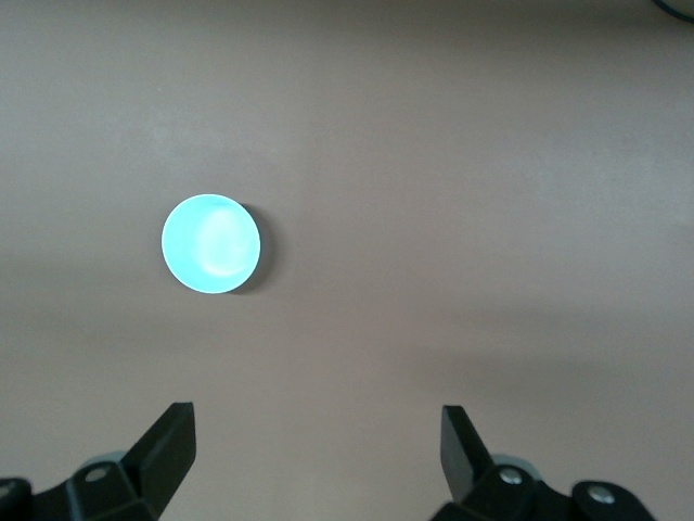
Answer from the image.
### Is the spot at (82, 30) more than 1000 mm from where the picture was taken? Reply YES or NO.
NO

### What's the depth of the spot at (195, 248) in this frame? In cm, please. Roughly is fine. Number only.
53

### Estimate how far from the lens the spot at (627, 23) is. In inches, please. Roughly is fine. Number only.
20

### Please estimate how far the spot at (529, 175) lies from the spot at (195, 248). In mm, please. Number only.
431

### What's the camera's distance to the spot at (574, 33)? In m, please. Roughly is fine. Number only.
0.50

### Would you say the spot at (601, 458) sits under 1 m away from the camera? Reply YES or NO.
YES

